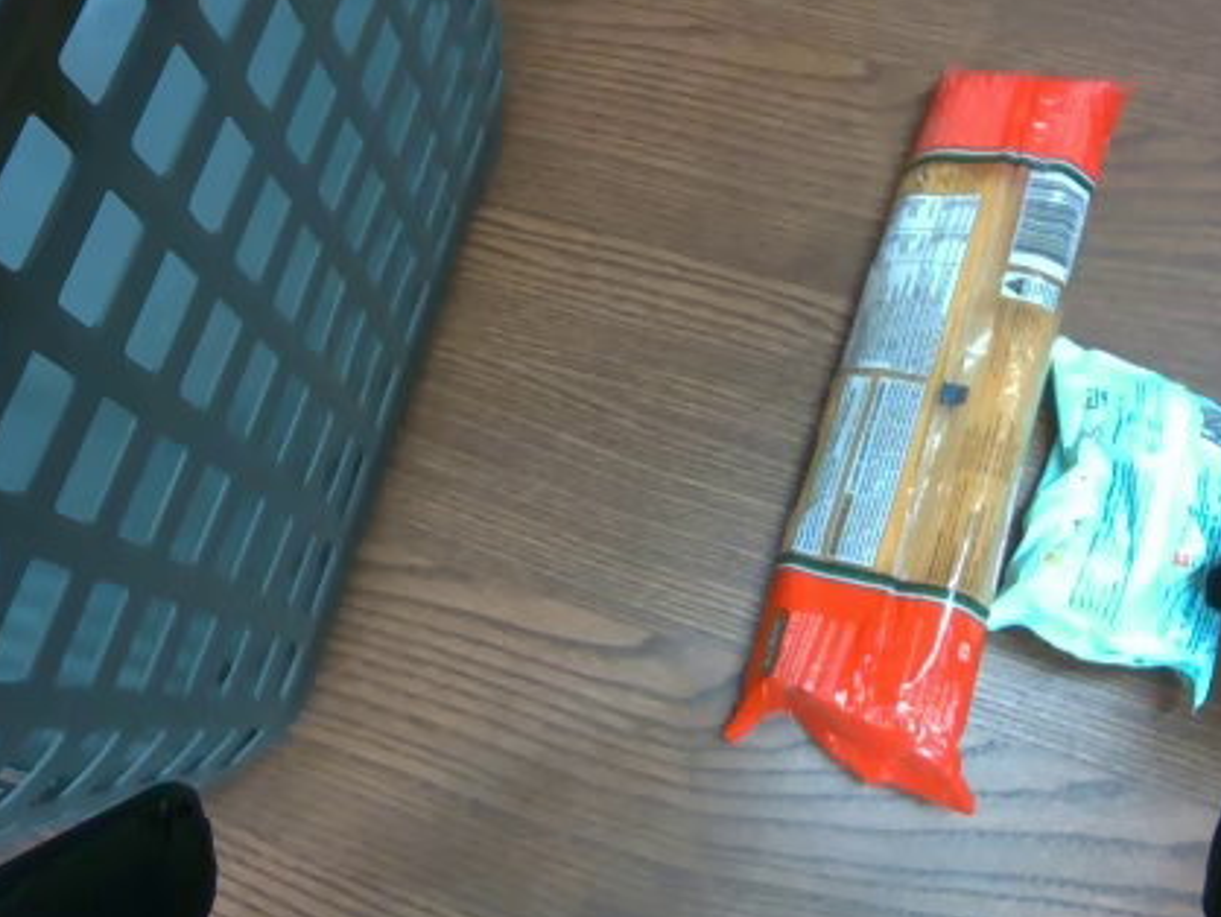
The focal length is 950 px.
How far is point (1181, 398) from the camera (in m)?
0.356
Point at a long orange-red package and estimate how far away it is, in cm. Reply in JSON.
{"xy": [874, 620], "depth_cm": 32.9}
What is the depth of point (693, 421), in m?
0.393
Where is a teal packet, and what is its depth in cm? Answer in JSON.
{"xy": [1134, 503], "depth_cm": 34.2}
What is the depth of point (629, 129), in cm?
43.6
